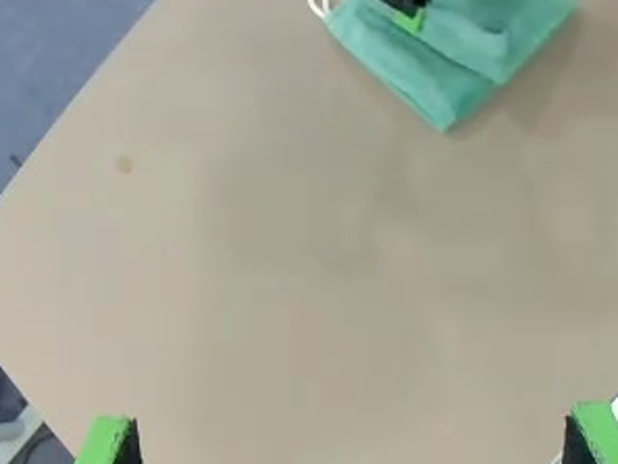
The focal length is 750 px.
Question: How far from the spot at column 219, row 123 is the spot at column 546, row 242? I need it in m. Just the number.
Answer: 0.330

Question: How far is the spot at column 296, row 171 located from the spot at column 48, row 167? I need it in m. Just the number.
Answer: 0.281

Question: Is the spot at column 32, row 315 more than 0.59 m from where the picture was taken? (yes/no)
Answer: Yes

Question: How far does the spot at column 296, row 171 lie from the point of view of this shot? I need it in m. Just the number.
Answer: 0.704

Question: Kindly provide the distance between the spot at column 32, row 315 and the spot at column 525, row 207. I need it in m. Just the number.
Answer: 0.512

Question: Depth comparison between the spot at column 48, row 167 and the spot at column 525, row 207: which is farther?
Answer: spot at column 48, row 167

